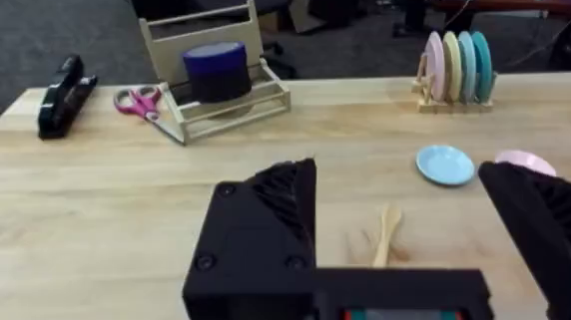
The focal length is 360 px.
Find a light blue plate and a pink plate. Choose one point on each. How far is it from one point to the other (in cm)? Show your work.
Light blue plate: at (444, 164), depth ≈ 52.1 cm
Pink plate: at (435, 69), depth ≈ 57.8 cm
Offset across the image ≈ 14.9 cm
Depth offset = 57.8 - 52.1 = 5.7 cm
Distance = sqrt(offset across the image^2 + depth offset^2) = sqrt(14.9^2 + 5.7^2) = 16.0 cm
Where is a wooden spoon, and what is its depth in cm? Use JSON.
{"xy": [391, 215], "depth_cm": 45.6}
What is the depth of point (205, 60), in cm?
53.2
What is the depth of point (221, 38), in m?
0.609
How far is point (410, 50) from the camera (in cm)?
278.9
